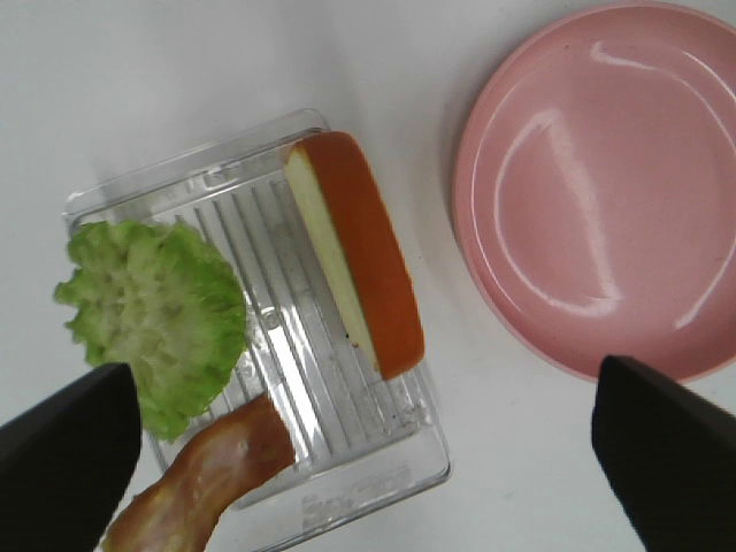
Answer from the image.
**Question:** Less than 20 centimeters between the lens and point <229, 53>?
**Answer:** No

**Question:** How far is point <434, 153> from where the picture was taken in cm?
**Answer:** Approximately 33.5 centimeters

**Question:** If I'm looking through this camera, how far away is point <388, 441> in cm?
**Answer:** Approximately 33.0 centimeters

